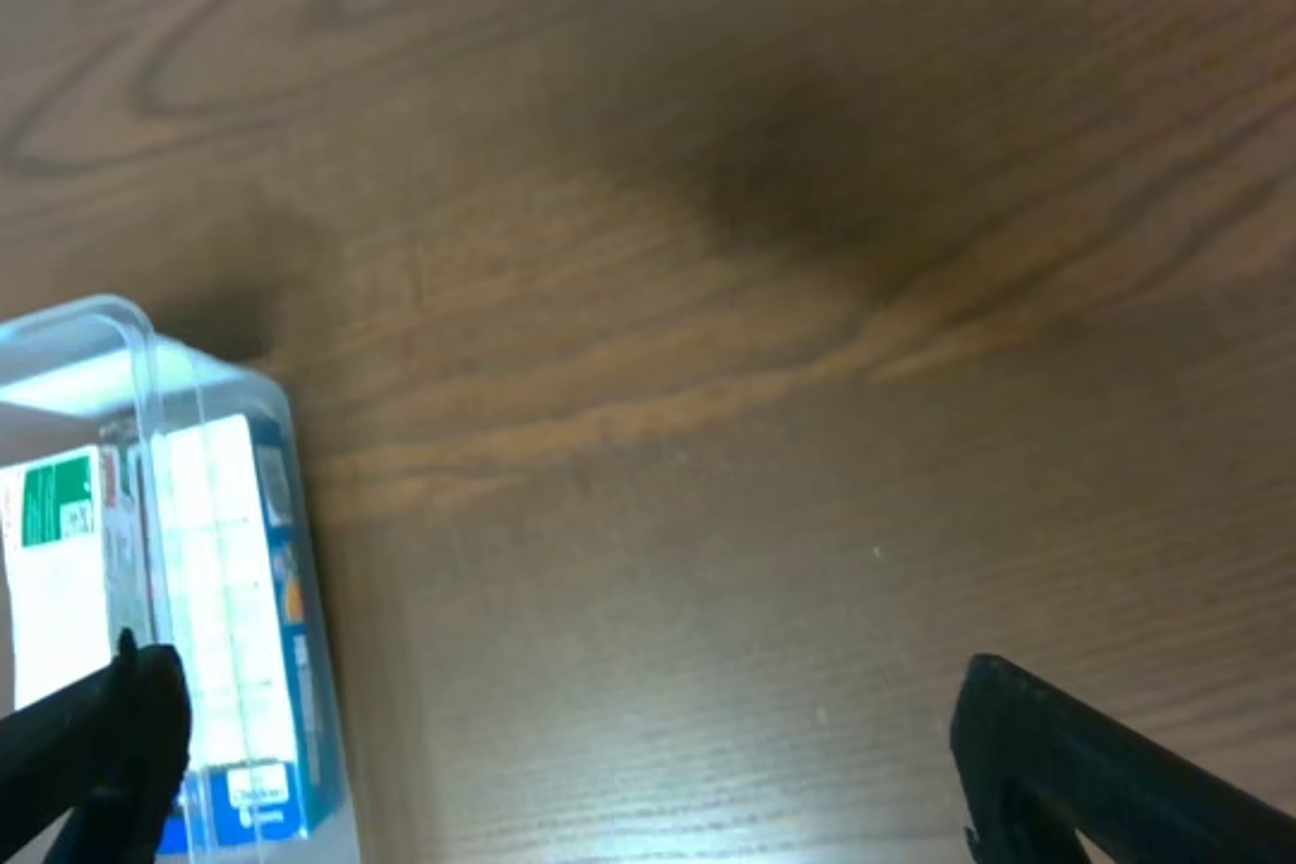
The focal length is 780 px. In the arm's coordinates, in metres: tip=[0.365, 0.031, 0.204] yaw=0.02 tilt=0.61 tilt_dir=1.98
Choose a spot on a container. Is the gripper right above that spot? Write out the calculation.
Container: pixel (66, 380)
Going straight down, the gripper lands at: (713, 591)
Gap right in the picture ≈ -0.232 m
Gap up in the picture ≈ 0.078 m
Picture right, in the arm's axes = (cos(yaw), sin(yaw)) = (cos(0.02), sin(0.02)) = (1.000, 0.020)
Picture up, in the arm's axes = (-sin(yaw), cos(yaw)) = (-0.020, 1.000)
Move = gap right · picture right + gap up · picture up = -0.232 · (1.000, 0.020) + 0.078 · (-0.020, 1.000) = (-0.234, 0.073) m
Goal = tip + move = (0.365, 0.031) + (-0.234, 0.073) = (0.131, 0.104) m
Distance to move = √((-0.234)² + 0.073²) = 0.245 m
Lined up (within 0.02 m)? 0.245 ≥ 0.02, so no
